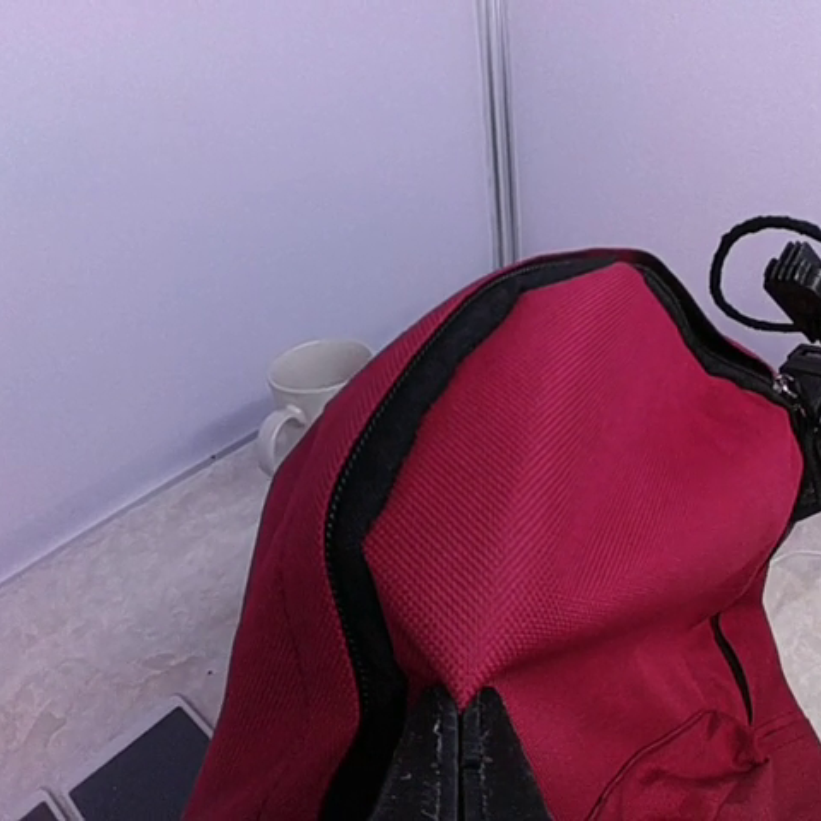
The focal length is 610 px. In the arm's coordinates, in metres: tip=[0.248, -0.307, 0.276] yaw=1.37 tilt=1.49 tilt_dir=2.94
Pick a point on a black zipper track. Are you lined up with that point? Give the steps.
Black zipper track: at (365, 515)
Where the gripper would land if it went straight down: (457, 710)
Gap right in the picture ≈ -0.014 m
Gap up in the picture ≈ 0.024 m
Picture right, in the arm's axes = (cos(yaw), sin(yaw)) = (cos(1.37), sin(1.37)) = (0.199, 0.980)
Picture up, in the arm's axes = (-sin(yaw), cos(yaw)) = (-0.980, 0.199)
Move = gap right × picture right + gap up × picture up = -0.014 × (0.199, 0.980) + 0.024 × (-0.980, 0.199) = (-0.026, -0.009) m
New position = tip + move = (0.248, -0.307) + (-0.026, -0.009) = (0.222, -0.316) m
Distance to move = √((-0.026)² + (-0.009)²) = 0.028 m
Lined up (within 0.02 m)? 0.028 ≥ 0.02, so no
